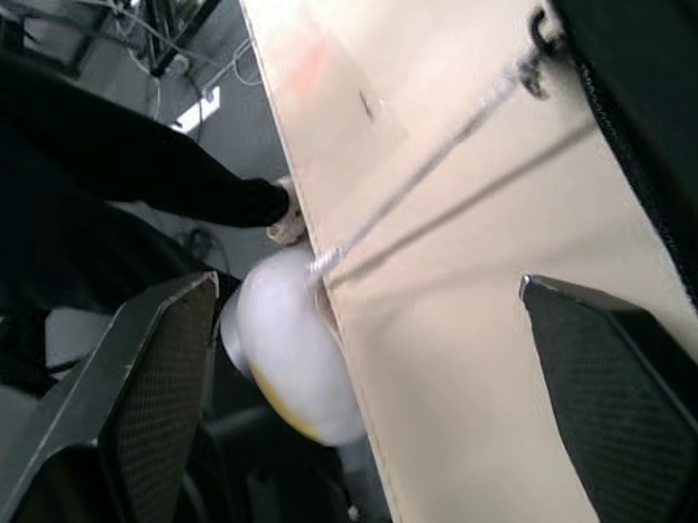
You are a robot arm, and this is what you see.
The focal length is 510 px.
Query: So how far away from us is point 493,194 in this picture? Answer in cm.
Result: It's roughly 11.3 centimeters from the lens.
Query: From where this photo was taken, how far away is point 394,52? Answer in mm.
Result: The depth is 147 millimeters.
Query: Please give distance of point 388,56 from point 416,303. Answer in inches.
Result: Around 2.9 inches.
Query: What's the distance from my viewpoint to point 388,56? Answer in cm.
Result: Close to 14.9 centimeters.
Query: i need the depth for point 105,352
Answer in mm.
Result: The camera is 67 millimeters from point 105,352.
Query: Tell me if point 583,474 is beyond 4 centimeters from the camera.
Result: Yes
